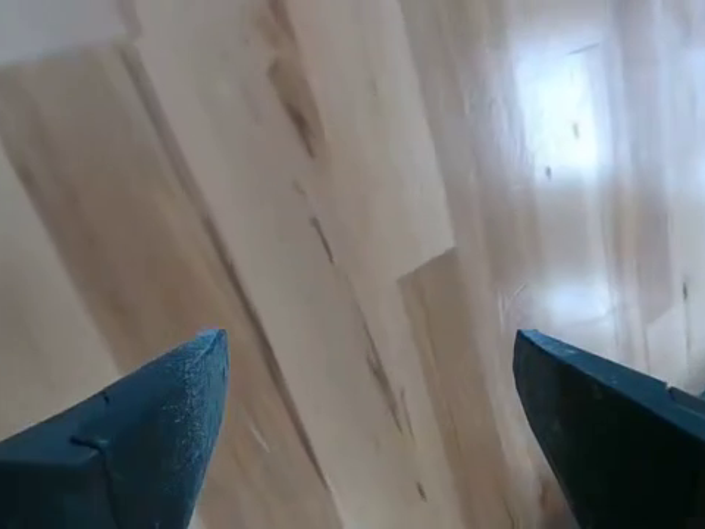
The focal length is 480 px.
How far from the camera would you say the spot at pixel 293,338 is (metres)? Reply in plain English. Looking through the camera, the spot at pixel 293,338 is about 0.164 m away.
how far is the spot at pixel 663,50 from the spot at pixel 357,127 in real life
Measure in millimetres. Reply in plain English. Taking depth into account, the spot at pixel 357,127 and the spot at pixel 663,50 are 204 mm apart.
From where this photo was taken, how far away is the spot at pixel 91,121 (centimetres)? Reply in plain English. From where the picture was taken, the spot at pixel 91,121 is about 12.1 cm away.
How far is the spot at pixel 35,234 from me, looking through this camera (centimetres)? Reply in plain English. The distance between the lens and the spot at pixel 35,234 is 11.8 cm.
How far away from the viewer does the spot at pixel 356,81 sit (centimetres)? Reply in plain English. The camera is separated from the spot at pixel 356,81 by 16.3 cm.
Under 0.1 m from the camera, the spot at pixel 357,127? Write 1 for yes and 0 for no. 0
